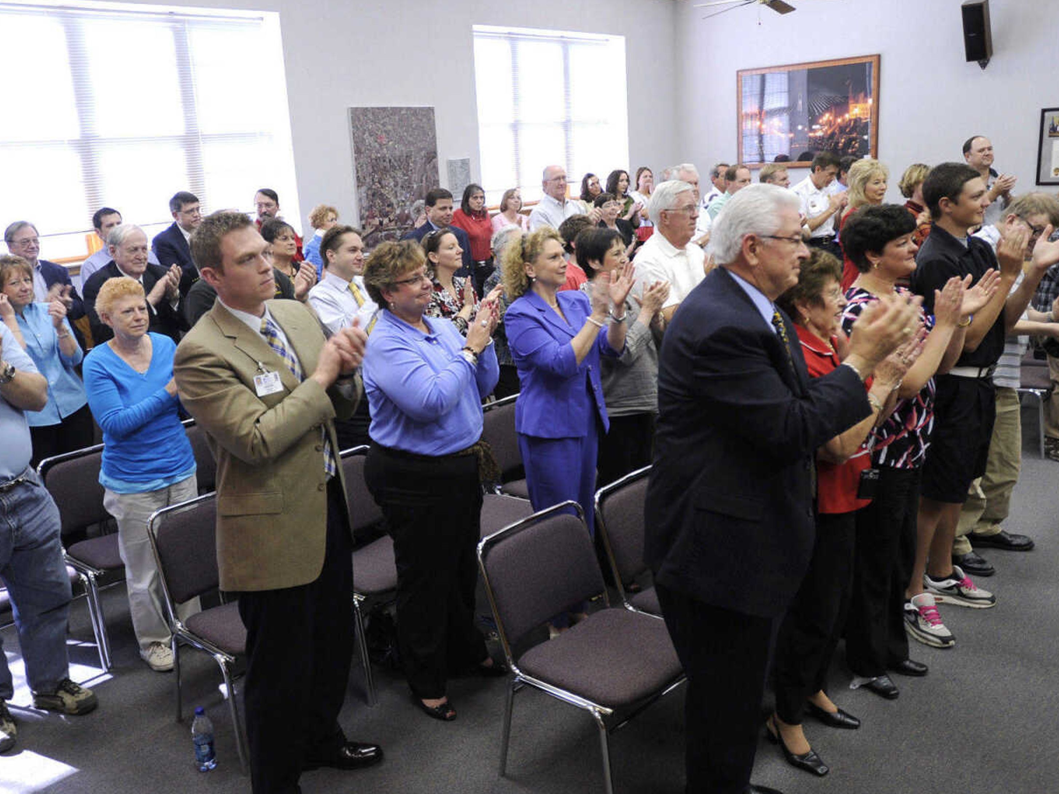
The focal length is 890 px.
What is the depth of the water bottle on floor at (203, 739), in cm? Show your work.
Endpoints: (199, 706), (206, 772)
True span: about 20.6 cm
Span in pixels = sqrt((206 - 199)^2 + (772 - 706)^2) = 66 px
Distance = focal length * true span / span in pixels = 890 * 20.6 / 66 = 277.8 cm
